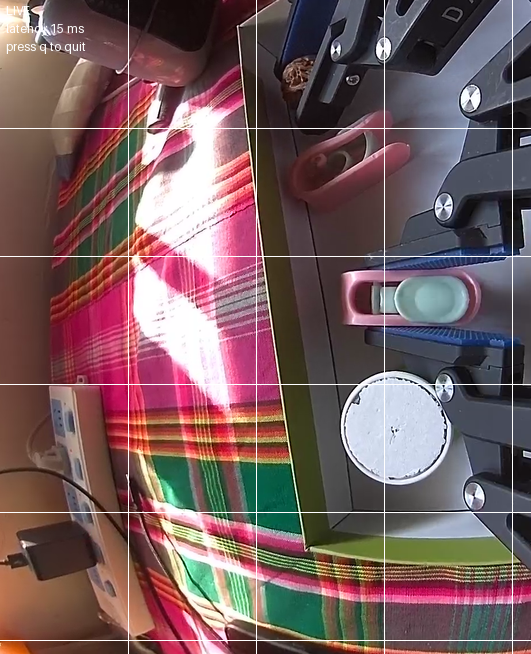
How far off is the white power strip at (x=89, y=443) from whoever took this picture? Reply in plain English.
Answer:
The white power strip at (x=89, y=443) appears at a camera distance of 0.249 meters.
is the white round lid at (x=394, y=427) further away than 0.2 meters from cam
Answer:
no
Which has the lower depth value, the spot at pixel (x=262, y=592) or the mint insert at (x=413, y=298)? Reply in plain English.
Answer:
Depth-wise, of the spot at pixel (x=262, y=592) and the mint insert at (x=413, y=298), the nearer is the mint insert at (x=413, y=298).
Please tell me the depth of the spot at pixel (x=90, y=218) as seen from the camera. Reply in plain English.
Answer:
Judging by eye, the spot at pixel (x=90, y=218) is 0.303 meters from the camera.
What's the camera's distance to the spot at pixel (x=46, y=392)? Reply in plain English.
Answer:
The image puts the spot at pixel (x=46, y=392) at a depth of 0.366 meters.
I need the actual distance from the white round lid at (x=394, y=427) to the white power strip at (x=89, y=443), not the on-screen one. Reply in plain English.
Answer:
The white round lid at (x=394, y=427) and the white power strip at (x=89, y=443) are 0.246 meters apart.
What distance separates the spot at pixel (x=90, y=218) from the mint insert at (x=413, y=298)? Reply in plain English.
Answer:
The distance from the spot at pixel (x=90, y=218) to the mint insert at (x=413, y=298) is 0.311 meters.
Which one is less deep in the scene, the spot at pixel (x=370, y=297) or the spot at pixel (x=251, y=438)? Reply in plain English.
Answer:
Comparing the spot at pixel (x=370, y=297) with the spot at pixel (x=251, y=438), the nearer to the camera is the spot at pixel (x=370, y=297).
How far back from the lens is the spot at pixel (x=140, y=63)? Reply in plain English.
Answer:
The camera is separated from the spot at pixel (x=140, y=63) by 0.171 meters.
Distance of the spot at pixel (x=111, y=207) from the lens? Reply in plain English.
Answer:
From the viewpoint of this photo, the spot at pixel (x=111, y=207) is 0.274 meters away.
